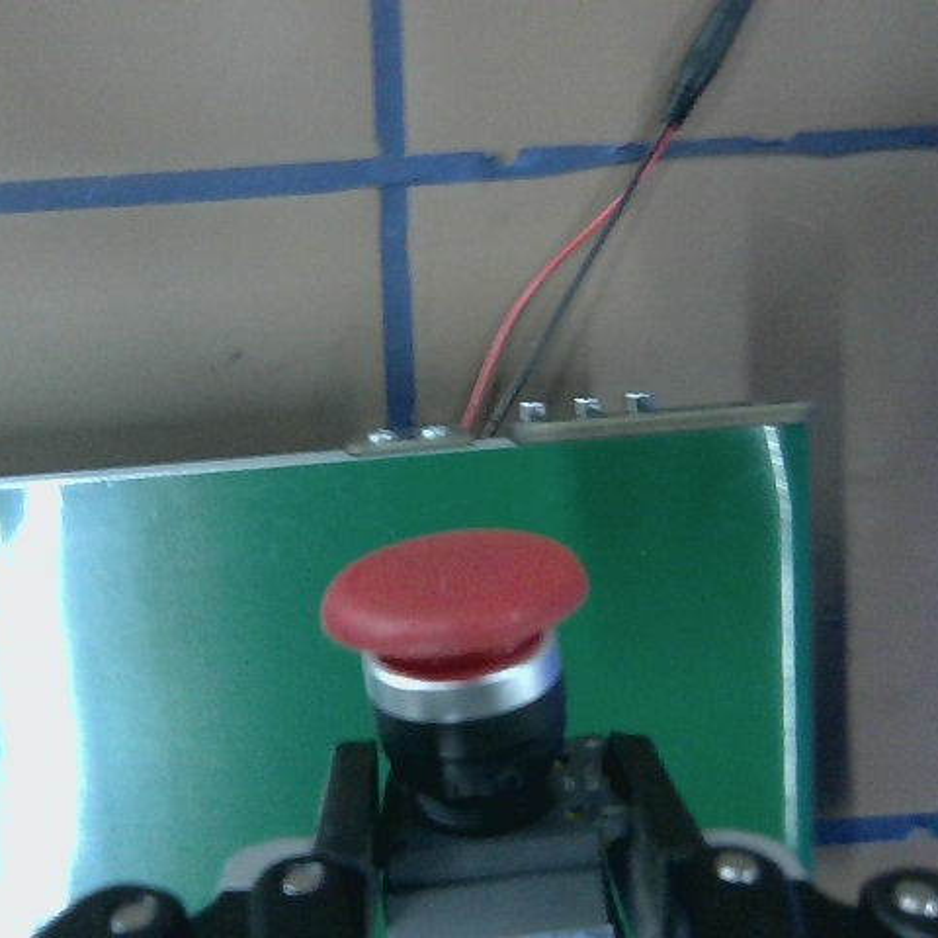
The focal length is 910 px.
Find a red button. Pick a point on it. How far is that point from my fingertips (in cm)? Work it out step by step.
Where the fingertips would meet: pixel (490, 796), depth ~ 16.0 cm
Red button: pixel (456, 604), depth ~ 13.9 cm
Ahead = object depth - fingertip depth = 13.9 - 16.0 = -2.1 cm
Right of the fingertips ~ -0.7 cm
Down from the fingertips ~ -3.7 cm
Total distance = sqrt(ahead**2 + right**2 + down**2) = sqrt((-2.1)**2 + (-0.7)**2 + (-3.7)**2) = 4.3 cm
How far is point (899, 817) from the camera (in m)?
0.33
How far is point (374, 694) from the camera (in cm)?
14.5
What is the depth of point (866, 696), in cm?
32.0
